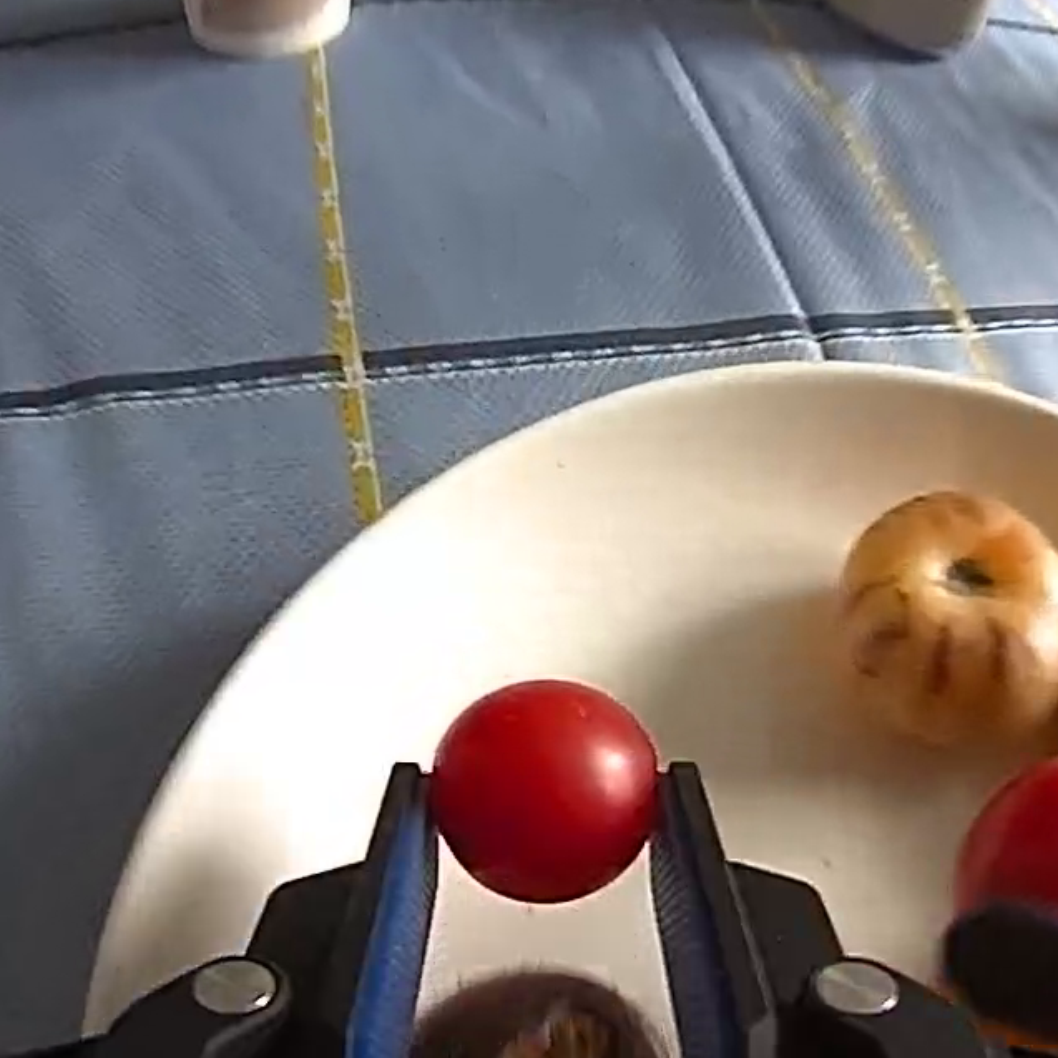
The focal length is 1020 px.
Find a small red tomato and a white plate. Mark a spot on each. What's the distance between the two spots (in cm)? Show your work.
Small red tomato: pixel (540, 788), depth ≈ 11.0 cm
White plate: pixel (651, 548), depth ≈ 17.7 cm
Offset across the image ≈ 3.2 cm
Depth offset = 17.7 - 11.0 = 6.7 cm
Distance = √(offset across the image² + depth offset²) = √(3.2² + 6.7²) = 7.4 cm
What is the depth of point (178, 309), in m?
0.222
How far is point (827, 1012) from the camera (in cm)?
7.5
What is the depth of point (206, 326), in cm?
22.1
